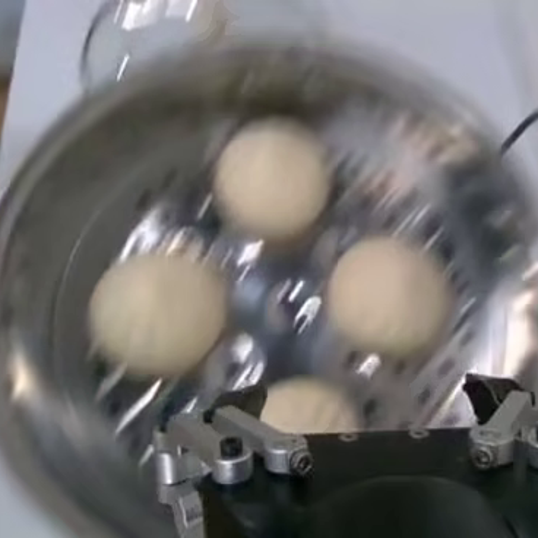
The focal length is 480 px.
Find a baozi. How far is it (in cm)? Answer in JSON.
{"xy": [271, 176], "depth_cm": 29.8}
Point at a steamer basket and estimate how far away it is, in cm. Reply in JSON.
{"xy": [31, 249], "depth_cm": 26.5}
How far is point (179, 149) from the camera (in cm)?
33.3
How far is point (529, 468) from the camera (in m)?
0.149
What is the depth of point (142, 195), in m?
0.331
